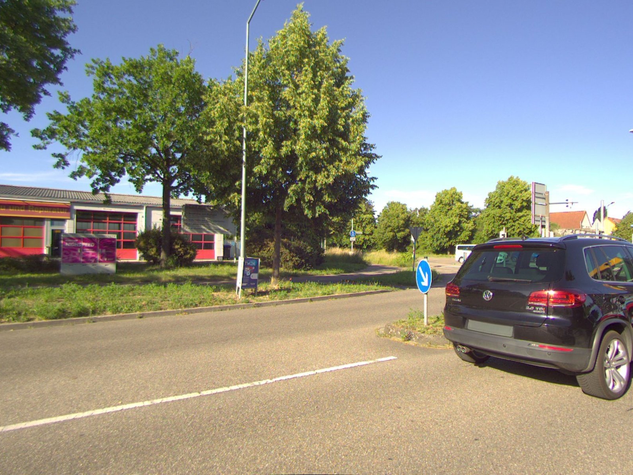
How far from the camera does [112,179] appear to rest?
2085cm

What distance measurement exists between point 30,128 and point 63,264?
18.9 ft

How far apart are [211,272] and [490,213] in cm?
5479

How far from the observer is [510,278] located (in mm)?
4174

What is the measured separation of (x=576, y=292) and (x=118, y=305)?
916cm

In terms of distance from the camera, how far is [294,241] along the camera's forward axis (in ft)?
72.9

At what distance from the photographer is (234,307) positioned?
10363 mm

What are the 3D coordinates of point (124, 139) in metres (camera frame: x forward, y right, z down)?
(16.60, -8.20, -4.03)

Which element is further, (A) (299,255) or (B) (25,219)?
(B) (25,219)

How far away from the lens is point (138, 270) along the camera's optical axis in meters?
17.1

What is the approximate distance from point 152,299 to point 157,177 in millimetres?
10693

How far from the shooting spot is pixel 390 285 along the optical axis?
53.0ft

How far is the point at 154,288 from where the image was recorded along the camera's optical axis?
11280 mm

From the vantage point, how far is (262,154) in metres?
11.9

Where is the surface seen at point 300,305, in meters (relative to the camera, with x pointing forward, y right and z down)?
(10.55, -0.43, 1.78)

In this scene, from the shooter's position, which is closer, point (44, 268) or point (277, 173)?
point (277, 173)

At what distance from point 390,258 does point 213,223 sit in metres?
19.5

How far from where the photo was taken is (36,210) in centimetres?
2567

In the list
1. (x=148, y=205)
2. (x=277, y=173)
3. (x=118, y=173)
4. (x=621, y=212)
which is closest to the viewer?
(x=277, y=173)

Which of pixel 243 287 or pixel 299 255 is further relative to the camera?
pixel 299 255

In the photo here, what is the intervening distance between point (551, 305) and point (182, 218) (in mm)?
20653

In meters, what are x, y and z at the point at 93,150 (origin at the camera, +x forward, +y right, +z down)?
(16.52, -9.47, -3.53)

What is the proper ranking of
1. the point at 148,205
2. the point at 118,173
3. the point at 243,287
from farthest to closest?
the point at 148,205
the point at 118,173
the point at 243,287
